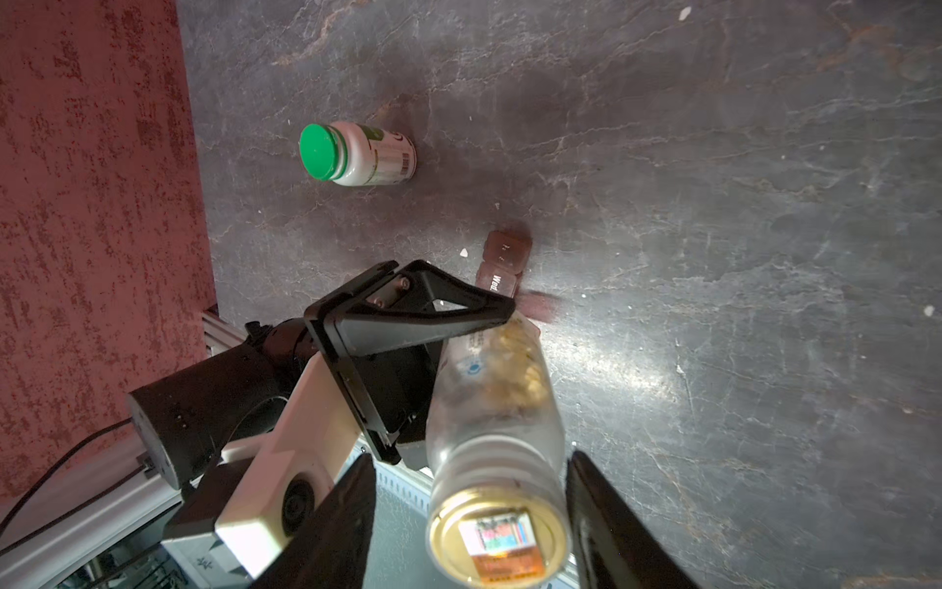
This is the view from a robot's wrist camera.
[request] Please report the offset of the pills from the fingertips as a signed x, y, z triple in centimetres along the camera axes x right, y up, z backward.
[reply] (2.3, 2.3, -4.0)
